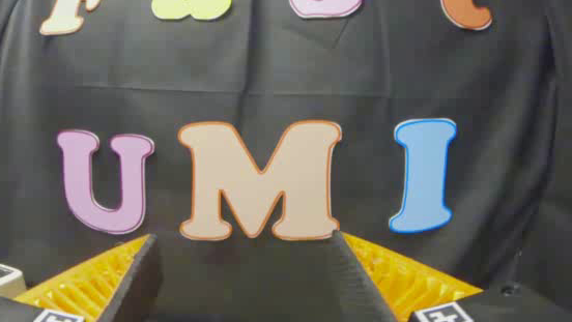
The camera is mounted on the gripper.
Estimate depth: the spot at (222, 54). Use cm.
75.0

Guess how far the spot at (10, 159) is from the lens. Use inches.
30.5

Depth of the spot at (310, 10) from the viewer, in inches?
29.5

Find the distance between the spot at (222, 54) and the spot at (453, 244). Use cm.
77.4

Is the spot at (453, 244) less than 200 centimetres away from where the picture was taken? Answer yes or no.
Yes

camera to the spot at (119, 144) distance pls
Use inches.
29.8

